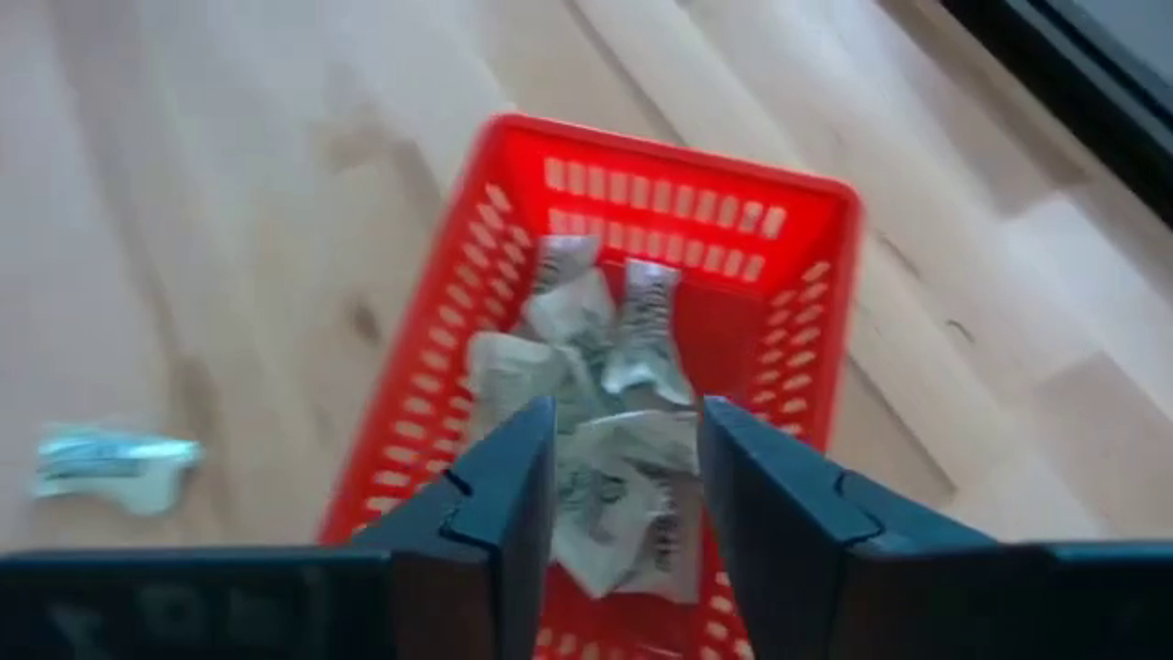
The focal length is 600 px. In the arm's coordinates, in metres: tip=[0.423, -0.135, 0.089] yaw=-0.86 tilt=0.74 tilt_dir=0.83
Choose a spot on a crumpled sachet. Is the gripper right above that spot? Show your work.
Crumpled sachet: pixel (620, 505)
Spot straight below the gripper: (645, 476)
Error right in the picture: about -0.008 m
Error up in the picture: about -0.008 m
Picture right, in the arm's axes = (cos(yaw), sin(yaw)) = (cos(-0.86), sin(-0.86)) = (0.652, -0.758)
Picture up, in the arm's axes = (-sin(yaw), cos(yaw)) = (0.758, 0.652)
Move = error right * picture right + error up * picture up = -0.008 * (0.652, -0.758) + (-0.008) * (0.758, 0.652) = (-0.011, 0.001) m
New position = tip + move = (0.423, -0.135) + (-0.011, 0.001) = (0.412, -0.134) m
Length of the move = sqrt((-0.011)^2 + 0.001^2) = 0.011 m
Lined up (within 0.02 m)? 0.011 < 0.02, so yes
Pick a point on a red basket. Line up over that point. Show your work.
Red basket: pixel (803, 301)
Spot straight below the gripper: (645, 476)
Error right in the picture: about 0.049 m
Error up in the picture: about 0.050 m
Picture right, in the arm's axes = (cos(yaw), sin(yaw)) = (cos(-0.86), sin(-0.86)) = (0.652, -0.758)
Picture up, in the arm's axes = (-sin(yaw), cos(yaw)) = (0.758, 0.652)
Move = error right * picture right + error up * picture up = 0.049 * (0.652, -0.758) + 0.050 * (0.758, 0.652) = (0.070, -0.005) m
New position = tip + move = (0.423, -0.135) + (0.070, -0.005) = (0.493, -0.140) m
Length of the move = sqrt(0.070^2 + (-0.005)^2) = 0.070 m
Already lined up (within 0.02 m)? 0.070 >= 0.02, so no
